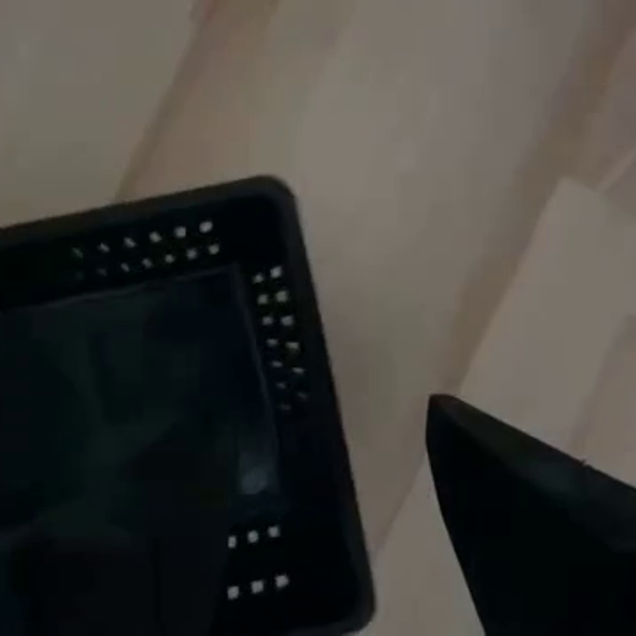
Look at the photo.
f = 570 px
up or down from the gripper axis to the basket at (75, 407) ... down
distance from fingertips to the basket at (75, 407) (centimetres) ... 11
